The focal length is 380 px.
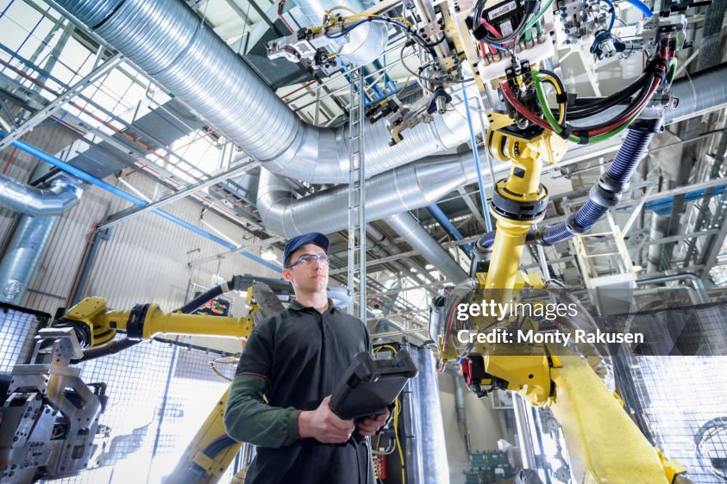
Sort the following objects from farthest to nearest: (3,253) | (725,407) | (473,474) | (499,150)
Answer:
(473,474)
(3,253)
(725,407)
(499,150)

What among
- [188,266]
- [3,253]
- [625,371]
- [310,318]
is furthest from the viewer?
[188,266]

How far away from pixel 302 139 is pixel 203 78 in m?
1.55

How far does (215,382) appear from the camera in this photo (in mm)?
6272

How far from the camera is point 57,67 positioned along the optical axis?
6256 millimetres

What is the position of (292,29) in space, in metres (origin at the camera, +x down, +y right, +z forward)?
(-2.39, -0.80, 4.13)

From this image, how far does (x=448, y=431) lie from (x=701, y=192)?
12.7 metres

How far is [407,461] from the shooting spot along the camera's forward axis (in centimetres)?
339

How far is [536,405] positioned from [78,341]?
3.65 meters

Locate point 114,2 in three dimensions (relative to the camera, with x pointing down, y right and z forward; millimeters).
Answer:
(-1999, -2074, 3023)

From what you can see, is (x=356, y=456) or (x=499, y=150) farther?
(x=499, y=150)

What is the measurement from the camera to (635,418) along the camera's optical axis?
15.8ft

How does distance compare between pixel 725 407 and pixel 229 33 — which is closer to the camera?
pixel 725 407

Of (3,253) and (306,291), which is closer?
(306,291)

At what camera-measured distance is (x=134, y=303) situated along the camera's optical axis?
771cm

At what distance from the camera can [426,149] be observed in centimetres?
485

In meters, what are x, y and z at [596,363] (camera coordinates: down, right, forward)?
(0.87, 1.68, 2.82)

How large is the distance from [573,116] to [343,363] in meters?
1.71

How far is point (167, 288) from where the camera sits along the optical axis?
330 inches

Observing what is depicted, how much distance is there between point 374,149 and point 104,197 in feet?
20.5

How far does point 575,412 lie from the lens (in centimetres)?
236

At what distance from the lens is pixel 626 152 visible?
222 centimetres

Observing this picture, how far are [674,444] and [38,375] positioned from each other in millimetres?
6175
